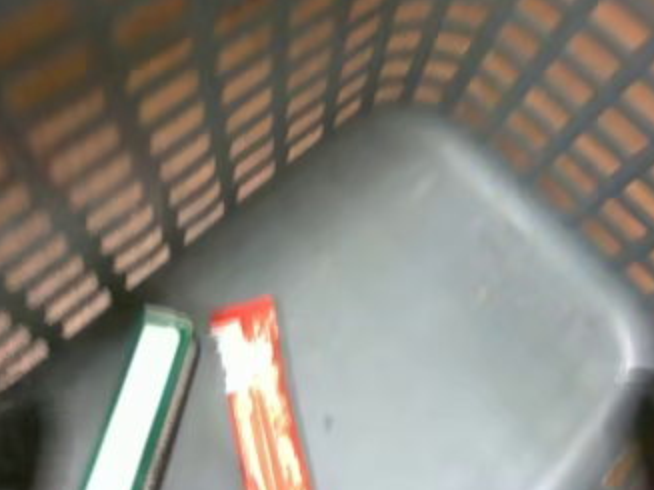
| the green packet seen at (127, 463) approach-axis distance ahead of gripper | 134 millimeters. |
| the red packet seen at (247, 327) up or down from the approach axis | Down. |
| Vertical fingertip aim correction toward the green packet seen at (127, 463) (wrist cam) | Down. |
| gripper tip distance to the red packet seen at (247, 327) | 257 millimeters. |
